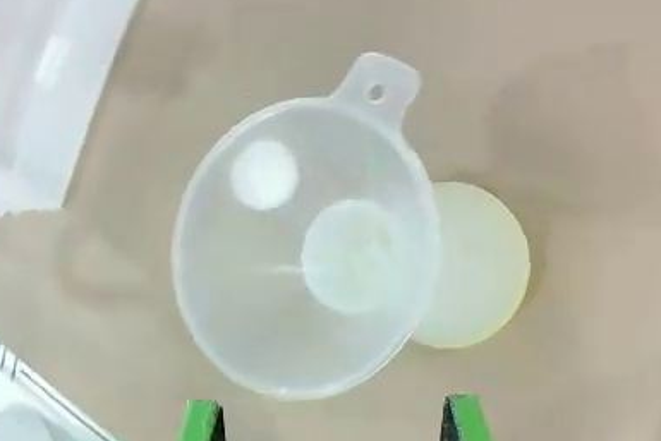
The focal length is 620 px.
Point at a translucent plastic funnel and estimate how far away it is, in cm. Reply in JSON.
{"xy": [308, 237], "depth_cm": 25.7}
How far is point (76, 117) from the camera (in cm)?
53.6
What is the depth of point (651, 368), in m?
0.34
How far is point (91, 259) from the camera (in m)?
0.55
